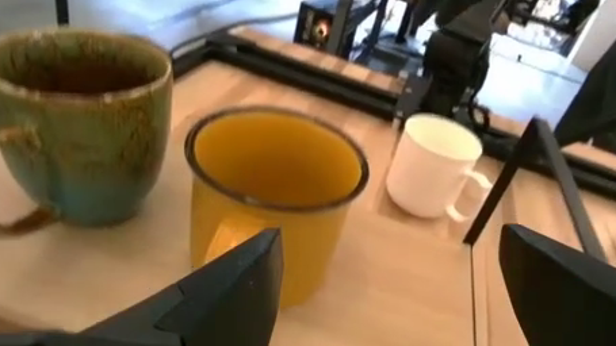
how far forward along the gripper's axis is the mug @ x=76, y=83 relative to the finger tips
I need it in millimetres.

206 mm

Does the mug @ x=76, y=83 sit on the left-hand side of the gripper in this picture? Yes or no?

Yes

